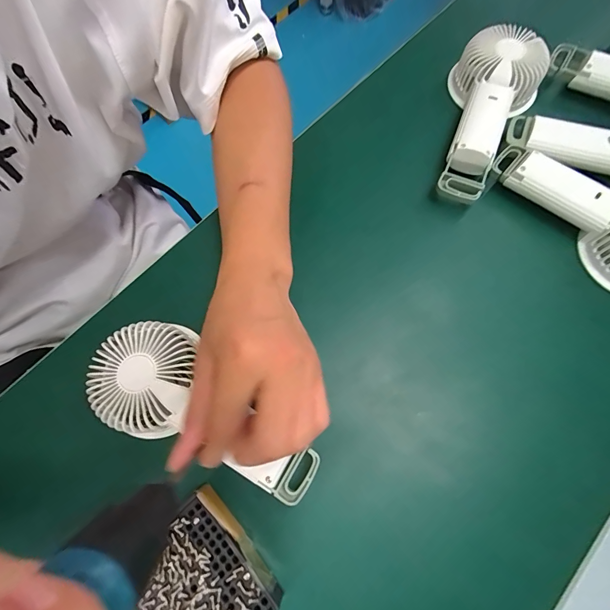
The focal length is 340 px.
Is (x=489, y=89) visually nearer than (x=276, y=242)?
No

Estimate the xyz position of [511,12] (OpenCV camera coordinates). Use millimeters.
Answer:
(297, -421, 490)

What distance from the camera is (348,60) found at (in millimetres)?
1548

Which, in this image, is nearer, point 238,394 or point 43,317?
point 238,394

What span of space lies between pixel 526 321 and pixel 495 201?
0.168 m

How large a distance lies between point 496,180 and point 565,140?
85 millimetres

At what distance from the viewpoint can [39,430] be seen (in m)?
0.281

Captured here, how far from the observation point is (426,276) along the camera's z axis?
1.634 ft

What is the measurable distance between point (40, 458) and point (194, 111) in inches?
12.39

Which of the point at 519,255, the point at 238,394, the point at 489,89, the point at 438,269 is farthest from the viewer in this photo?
the point at 438,269

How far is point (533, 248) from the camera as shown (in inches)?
13.43

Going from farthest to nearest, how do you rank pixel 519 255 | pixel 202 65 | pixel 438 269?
1. pixel 438 269
2. pixel 519 255
3. pixel 202 65

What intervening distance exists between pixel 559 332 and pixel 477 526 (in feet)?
1.241

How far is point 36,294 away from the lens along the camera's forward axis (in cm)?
33.2

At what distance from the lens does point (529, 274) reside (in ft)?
1.205

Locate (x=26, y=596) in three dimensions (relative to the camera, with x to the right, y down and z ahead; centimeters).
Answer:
(-7.0, 7.3, 8.6)

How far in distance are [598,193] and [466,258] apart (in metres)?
0.147

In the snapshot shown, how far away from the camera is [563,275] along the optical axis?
341mm

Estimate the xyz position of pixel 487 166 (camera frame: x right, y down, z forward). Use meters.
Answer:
(0.165, -0.125, 0.309)

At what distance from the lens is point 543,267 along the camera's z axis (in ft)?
1.149

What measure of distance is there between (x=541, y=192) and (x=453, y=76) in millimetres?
166

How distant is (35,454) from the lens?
0.903 ft

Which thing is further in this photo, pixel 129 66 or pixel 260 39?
pixel 260 39
